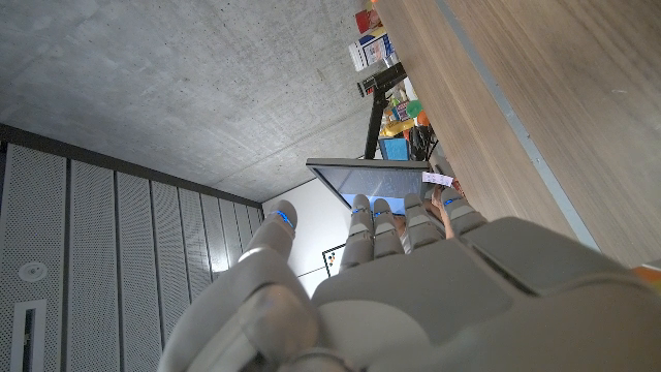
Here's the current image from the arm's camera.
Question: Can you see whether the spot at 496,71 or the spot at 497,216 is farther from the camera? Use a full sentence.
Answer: Between the spot at 496,71 and the spot at 497,216, the more distant from the lens is the spot at 497,216.

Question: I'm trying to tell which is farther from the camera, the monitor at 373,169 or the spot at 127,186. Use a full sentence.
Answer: Between the spot at 127,186 and the monitor at 373,169, the one that lies farther from the camera is the spot at 127,186.

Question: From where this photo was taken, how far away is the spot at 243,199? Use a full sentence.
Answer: The spot at 243,199 appears at a camera distance of 239.2 centimetres.

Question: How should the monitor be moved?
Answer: Gently, holding its frame

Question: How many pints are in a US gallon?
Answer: Eight pints

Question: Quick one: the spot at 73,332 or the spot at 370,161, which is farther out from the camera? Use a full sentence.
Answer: Of the spot at 370,161 and the spot at 73,332, the camera is farther from the spot at 73,332.

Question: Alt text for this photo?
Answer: Robot hand beside a cluttered wooden desk

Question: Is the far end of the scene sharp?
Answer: No, the distant items look small and somewhat soft.

